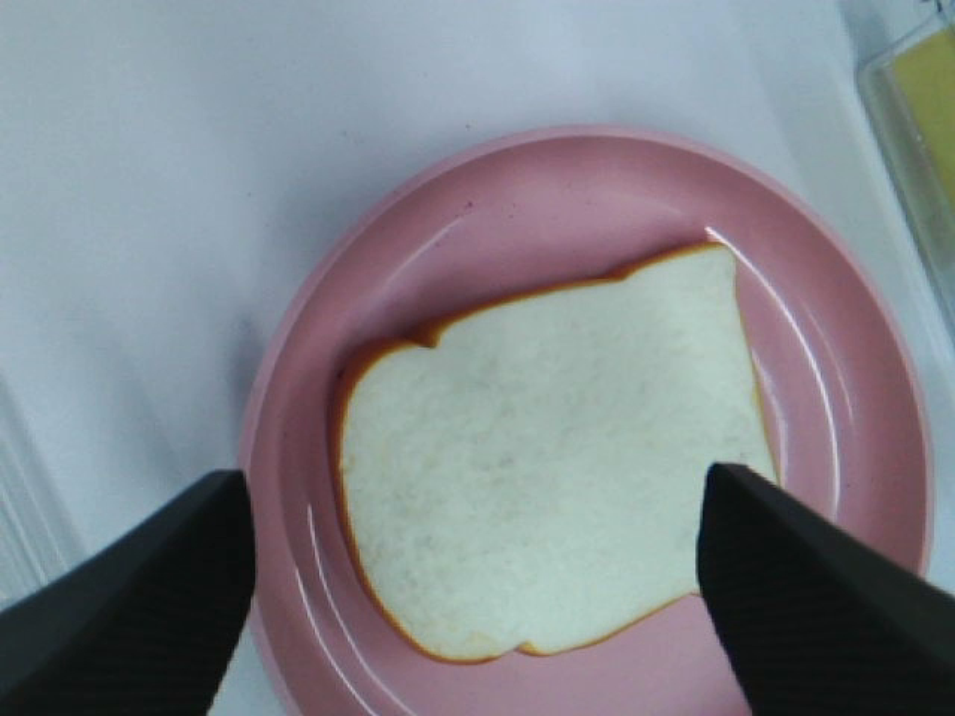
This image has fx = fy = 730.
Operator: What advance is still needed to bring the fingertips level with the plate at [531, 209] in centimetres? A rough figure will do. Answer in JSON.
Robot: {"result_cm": 13}
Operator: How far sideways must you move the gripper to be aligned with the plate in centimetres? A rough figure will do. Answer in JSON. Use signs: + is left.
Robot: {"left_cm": -2}
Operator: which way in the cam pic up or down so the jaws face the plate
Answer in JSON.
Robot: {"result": "up"}
